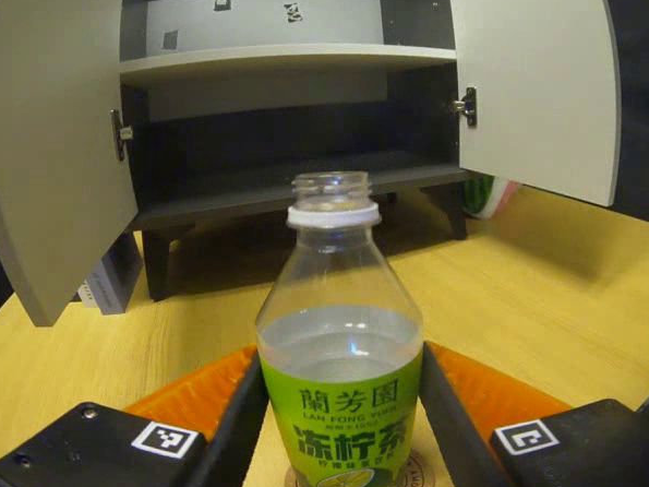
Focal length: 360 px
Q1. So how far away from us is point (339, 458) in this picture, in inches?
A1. 4.5

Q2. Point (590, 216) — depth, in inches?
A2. 21.4

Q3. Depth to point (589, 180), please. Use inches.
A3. 10.5

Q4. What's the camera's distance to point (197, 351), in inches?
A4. 14.0

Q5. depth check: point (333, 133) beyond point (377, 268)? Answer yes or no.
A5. Yes

